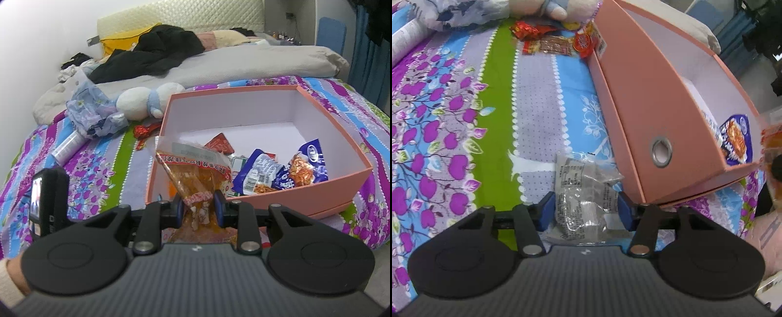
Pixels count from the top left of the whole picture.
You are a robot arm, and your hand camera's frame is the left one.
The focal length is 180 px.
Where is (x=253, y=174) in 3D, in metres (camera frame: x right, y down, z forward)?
(0.099, 0.041, 0.309)

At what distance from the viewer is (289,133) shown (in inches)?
17.20

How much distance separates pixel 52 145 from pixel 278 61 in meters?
1.007

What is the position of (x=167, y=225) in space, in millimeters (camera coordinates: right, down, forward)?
(-16, 39, 89)

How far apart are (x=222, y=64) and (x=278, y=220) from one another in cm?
76.8

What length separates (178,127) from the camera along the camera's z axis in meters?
0.468

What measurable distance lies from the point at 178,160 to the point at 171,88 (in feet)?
1.367

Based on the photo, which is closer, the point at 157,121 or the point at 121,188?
the point at 121,188

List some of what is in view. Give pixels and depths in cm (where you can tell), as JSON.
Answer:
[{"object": "grey duvet", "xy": [256, 60], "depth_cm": 70.1}, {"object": "cream quilted headboard", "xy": [185, 14], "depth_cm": 146.0}, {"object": "yellow pillow", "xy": [127, 41], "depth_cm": 145.4}, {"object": "plain white wall", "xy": [36, 44]}, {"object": "blue panel", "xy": [331, 33], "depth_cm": 105.3}, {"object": "bed", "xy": [244, 65], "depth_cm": 67.3}]

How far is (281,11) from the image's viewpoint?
4.745ft

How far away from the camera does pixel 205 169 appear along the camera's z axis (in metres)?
0.143

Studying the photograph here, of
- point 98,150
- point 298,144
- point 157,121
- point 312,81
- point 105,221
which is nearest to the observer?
point 105,221

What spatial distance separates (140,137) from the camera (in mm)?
494

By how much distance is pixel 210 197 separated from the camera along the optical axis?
12.8 cm

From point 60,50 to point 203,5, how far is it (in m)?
1.623

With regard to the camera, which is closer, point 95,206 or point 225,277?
point 225,277

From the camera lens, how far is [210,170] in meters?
0.146

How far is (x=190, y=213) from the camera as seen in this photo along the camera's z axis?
0.121 meters
